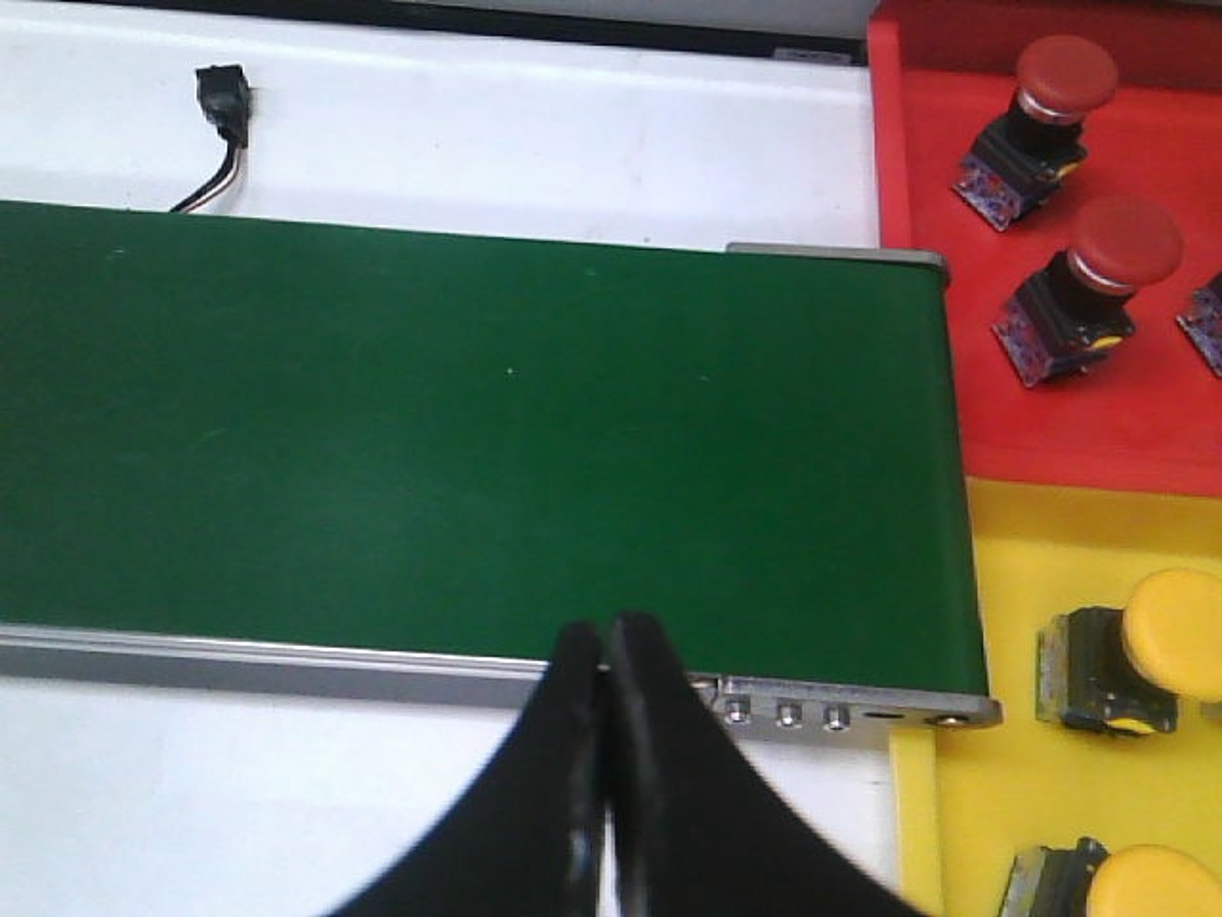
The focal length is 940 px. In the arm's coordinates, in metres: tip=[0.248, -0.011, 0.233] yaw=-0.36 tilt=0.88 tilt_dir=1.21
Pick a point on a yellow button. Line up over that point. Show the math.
Yellow button: pixel (1173, 616)
Going straight down, the gripper lands at: (628, 849)
Offset right in the picture ≈ 0.155 m
Offset up in the picture ≈ 0.058 m
Picture right, in the arm's axes = (cos(yaw), sin(yaw)) = (cos(-0.36), sin(-0.36)) = (0.936, -0.352)
Picture up, in the arm's axes = (-sin(yaw), cos(yaw)) = (0.352, 0.936)
Move = offset right × picture right + offset up × picture up = 0.155 × (0.936, -0.352) + 0.058 × (0.352, 0.936) = (0.165, 0.000) m
Target = tip + move = (0.248, -0.011) + (0.165, 0.000) = (0.413, -0.011) m
Distance to move = √(0.165² + 0.000²) = 0.165 m
Lined up already (within 0.02 m)? 0.165 ≥ 0.02, so no
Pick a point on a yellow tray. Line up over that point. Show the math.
Yellow tray: pixel (1020, 784)
Going straight down, the gripper lands at: (628, 849)
Offset right in the picture ≈ 0.133 m
Offset up in the picture ≈ 0.028 m
Picture right, in the arm's axes = (cos(yaw), sin(yaw)) = (cos(-0.36), sin(-0.36)) = (0.936, -0.352)
Picture up, in the arm's axes = (-sin(yaw), cos(yaw)) = (0.352, 0.936)
Move = offset right × picture right + offset up × picture up = 0.133 × (0.936, -0.352) + 0.028 × (0.352, 0.936) = (0.134, -0.021) m
Target = tip + move = (0.248, -0.011) + (0.134, -0.021) = (0.382, -0.032) m
Distance to move = √(0.134² + (-0.021)²) = 0.136 m
Lined up already (within 0.02 m)? 0.136 ≥ 0.02, so no
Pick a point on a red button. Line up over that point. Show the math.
Red button: pixel (1066, 71)
Going straight down, the gripper lands at: (628, 849)
Offset right in the picture ≈ 0.173 m
Offset up in the picture ≈ 0.269 m
Picture right, in the arm's axes = (cos(yaw), sin(yaw)) = (cos(-0.36), sin(-0.36)) = (0.936, -0.352)
Picture up, in the arm's axes = (-sin(yaw), cos(yaw)) = (0.352, 0.936)
Move = offset right × picture right + offset up × picture up = 0.173 × (0.936, -0.352) + 0.269 × (0.352, 0.936) = (0.257, 0.191) m
Target = tip + move = (0.248, -0.011) + (0.257, 0.191) = (0.505, 0.180) m
Distance to move = √(0.257² + 0.191²) = 0.320 m
Lined up already (within 0.02 m)? 0.320 ≥ 0.02, so no
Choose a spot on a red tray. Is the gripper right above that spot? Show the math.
Red tray: pixel (1135, 425)
Going straight down, the gripper lands at: (628, 849)
Offset right in the picture ≈ 0.206 m
Offset up in the picture ≈ 0.162 m
Picture right, in the arm's axes = (cos(yaw), sin(yaw)) = (cos(-0.36), sin(-0.36)) = (0.936, -0.352)
Picture up, in the arm's axes = (-sin(yaw), cos(yaw)) = (0.352, 0.936)
Move = offset right × picture right + offset up × picture up = 0.206 × (0.936, -0.352) + 0.162 × (0.352, 0.936) = (0.250, 0.079) m
Target = tip + move = (0.248, -0.011) + (0.250, 0.079) = (0.498, 0.068) m
Distance to move = √(0.250² + 0.079²) = 0.262 m
Lined up (within 0.02 m)? 0.262 ≥ 0.02, so no
